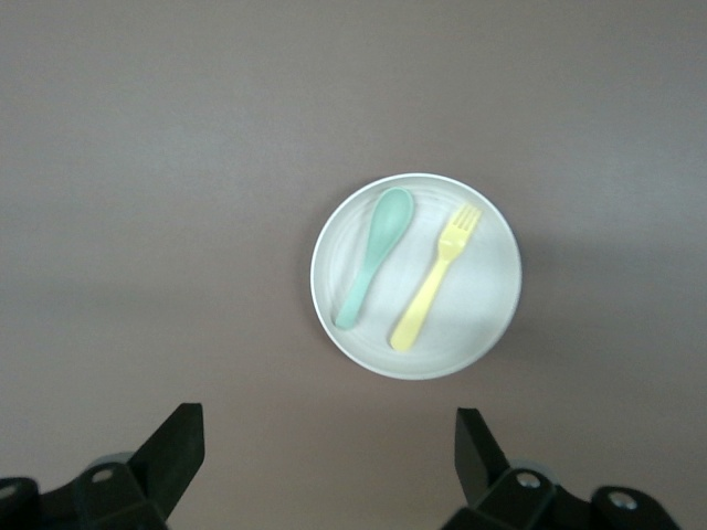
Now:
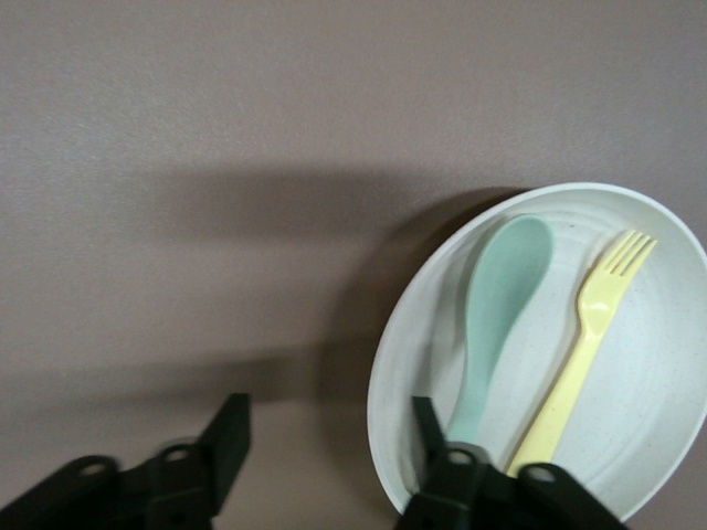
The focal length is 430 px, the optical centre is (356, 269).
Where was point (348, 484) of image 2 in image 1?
[306, 319]
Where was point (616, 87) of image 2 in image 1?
[466, 127]
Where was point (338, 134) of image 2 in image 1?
[314, 144]
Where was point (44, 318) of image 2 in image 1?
[186, 212]
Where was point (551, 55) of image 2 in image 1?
[426, 110]
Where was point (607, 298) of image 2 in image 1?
[454, 241]
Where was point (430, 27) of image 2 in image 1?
[361, 97]
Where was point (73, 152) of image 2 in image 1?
[205, 146]
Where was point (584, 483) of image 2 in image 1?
[442, 351]
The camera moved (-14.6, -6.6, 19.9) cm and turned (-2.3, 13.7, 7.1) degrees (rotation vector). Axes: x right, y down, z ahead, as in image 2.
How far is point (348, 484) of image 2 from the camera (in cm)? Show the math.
In image 1: (306, 319)
Lens distortion: small
With the camera's turn undone = (306, 319) rotated by (2.3, -13.7, -7.1) degrees = (203, 317)
Disparity in y = 317 − 484 = -167 px
Pixels from centre = 317 − 269 = 48 px
Depth = (focal length × move down − pixels from centre × move ahead) / disparity = (430 × (-6.6) − 48 × 19.9) / (-167) = (-2838 − 955.2) / (-167) = -3793.2 / (-167) = 22.7 cm
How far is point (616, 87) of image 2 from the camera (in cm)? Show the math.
In image 1: (466, 127)
Lens distortion: small
With the camera's turn undone = (466, 127) rotated by (2.3, -13.7, -7.1) degrees = (343, 106)
Disparity in x = 343 − 616 = -273 px
Pixels from centre = 343 − 356 = -13 px
Depth = (focal length × move right − pixels from centre × move ahead) / disparity = (430 × (-14.6) − (-13) × 19.9) / (-273) = (-6278 − (-258.7)) / (-273) = -6019.3 / (-273) = 22.0 cm
